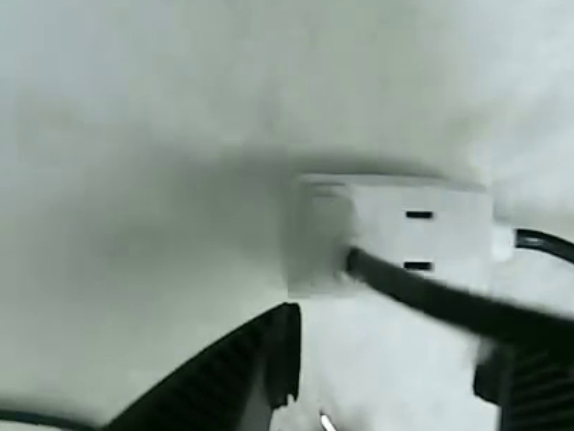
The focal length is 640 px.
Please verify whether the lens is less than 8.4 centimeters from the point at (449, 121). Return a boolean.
false
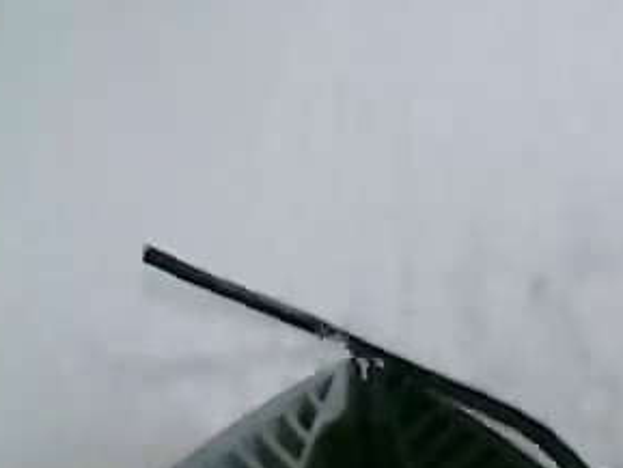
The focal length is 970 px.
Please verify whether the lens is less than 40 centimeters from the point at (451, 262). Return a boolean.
true
